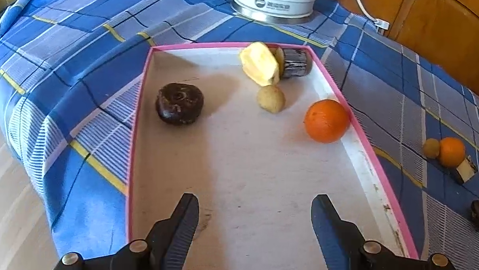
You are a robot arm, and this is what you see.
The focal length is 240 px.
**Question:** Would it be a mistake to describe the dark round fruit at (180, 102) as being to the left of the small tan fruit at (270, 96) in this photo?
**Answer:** No

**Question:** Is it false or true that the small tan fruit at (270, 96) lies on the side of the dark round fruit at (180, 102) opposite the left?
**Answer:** True

